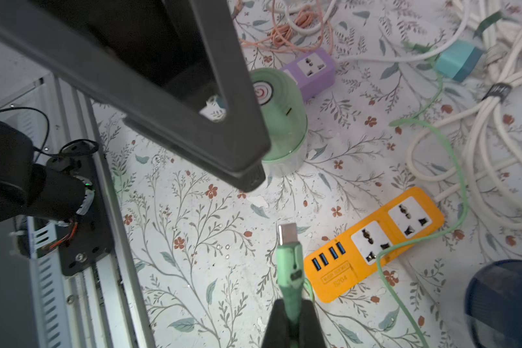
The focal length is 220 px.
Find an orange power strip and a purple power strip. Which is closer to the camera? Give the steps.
Orange power strip: pixel (342, 263), depth ≈ 23.4 cm
Purple power strip: pixel (309, 70), depth ≈ 32.2 cm
Depths: 23.4 < 32.2
Closer to the camera: orange power strip
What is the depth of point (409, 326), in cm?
23.4
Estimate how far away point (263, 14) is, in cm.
41.9
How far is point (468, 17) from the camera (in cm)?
33.1
